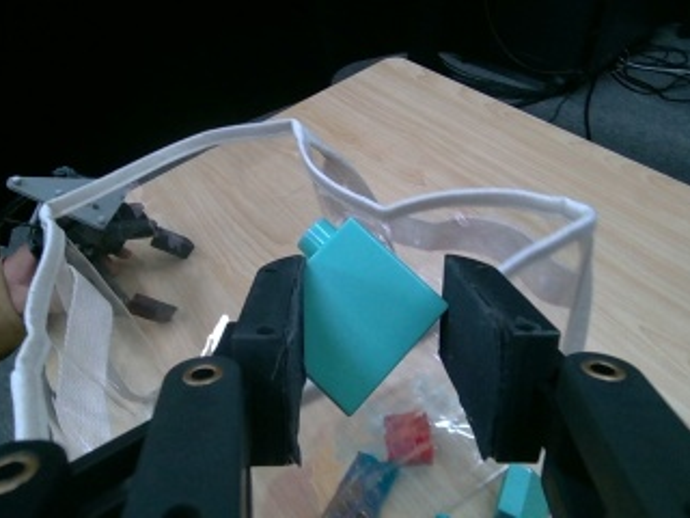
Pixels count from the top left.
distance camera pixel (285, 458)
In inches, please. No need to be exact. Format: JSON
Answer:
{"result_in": 3}
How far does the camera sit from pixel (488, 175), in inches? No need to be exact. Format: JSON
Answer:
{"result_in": 20}
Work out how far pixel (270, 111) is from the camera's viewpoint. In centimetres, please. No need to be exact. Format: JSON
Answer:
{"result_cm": 167}
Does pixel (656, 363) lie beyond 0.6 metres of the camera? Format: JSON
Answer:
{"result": false}
